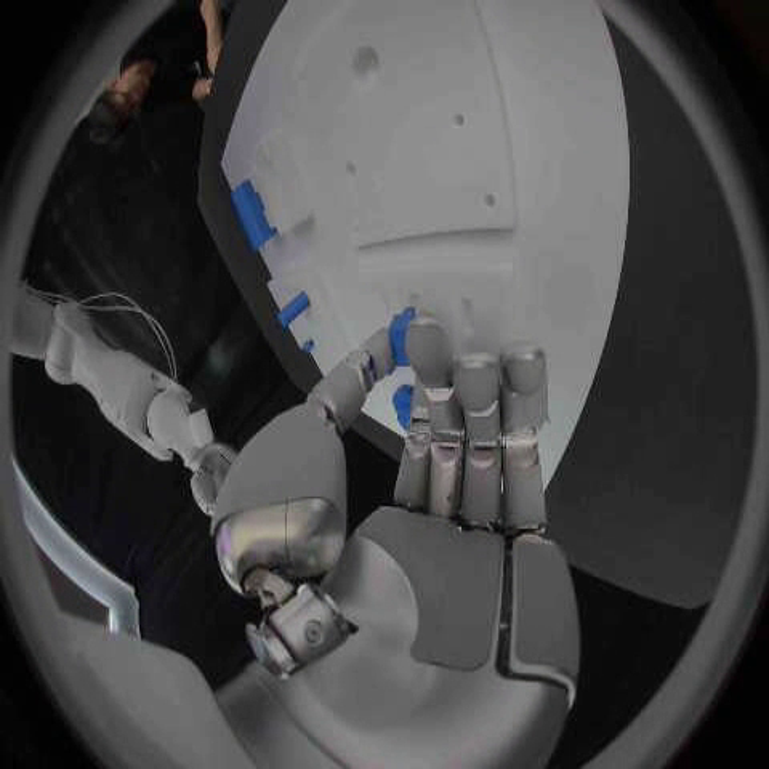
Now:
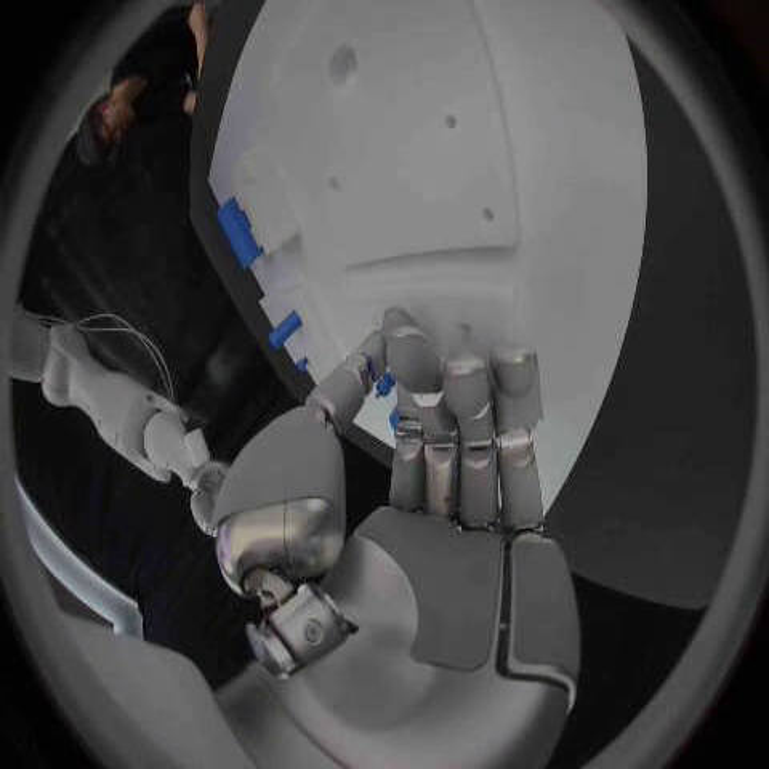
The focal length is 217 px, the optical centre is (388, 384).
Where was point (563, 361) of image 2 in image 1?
[558, 339]
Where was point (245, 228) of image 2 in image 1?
[259, 210]
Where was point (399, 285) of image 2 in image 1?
[407, 266]
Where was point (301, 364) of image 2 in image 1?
[306, 347]
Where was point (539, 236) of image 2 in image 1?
[535, 222]
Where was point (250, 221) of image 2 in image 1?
[264, 204]
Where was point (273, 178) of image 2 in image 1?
[289, 162]
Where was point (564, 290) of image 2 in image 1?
[559, 272]
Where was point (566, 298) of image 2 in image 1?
[560, 279]
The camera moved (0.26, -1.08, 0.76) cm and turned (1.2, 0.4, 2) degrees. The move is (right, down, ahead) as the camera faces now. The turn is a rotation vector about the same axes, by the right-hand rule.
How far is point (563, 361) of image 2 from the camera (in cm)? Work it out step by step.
In image 1: (558, 339)
Lens distortion: too large to triangulate
Estimated depth ≈ 8.5 cm
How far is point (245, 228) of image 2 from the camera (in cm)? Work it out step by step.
In image 1: (259, 210)
Lens distortion: too large to triangulate
Estimated depth ≈ 16.5 cm
